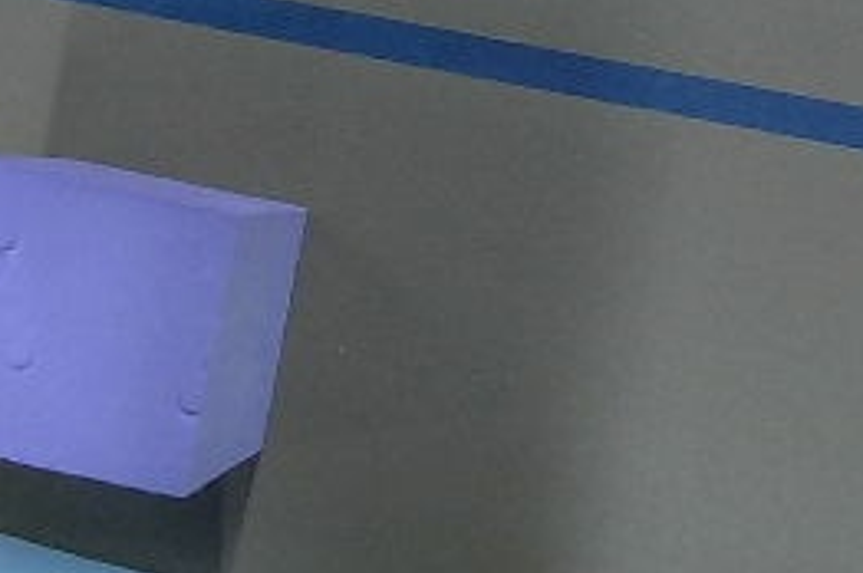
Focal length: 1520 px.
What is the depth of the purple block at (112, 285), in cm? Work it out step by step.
Physical size ~ 6.3 cm
Edges: (75, 472), (135, 175)
Size in pixels = sqrt((135 - 75)**2 + (472 - 175)**2) = 303 px
Distance from the camera = focal length * physical size / size in pixels = 1520 * 6.3 / 303 = 31.6 cm
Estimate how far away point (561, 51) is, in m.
0.36
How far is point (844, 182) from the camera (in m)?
0.36
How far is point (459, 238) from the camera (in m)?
0.37
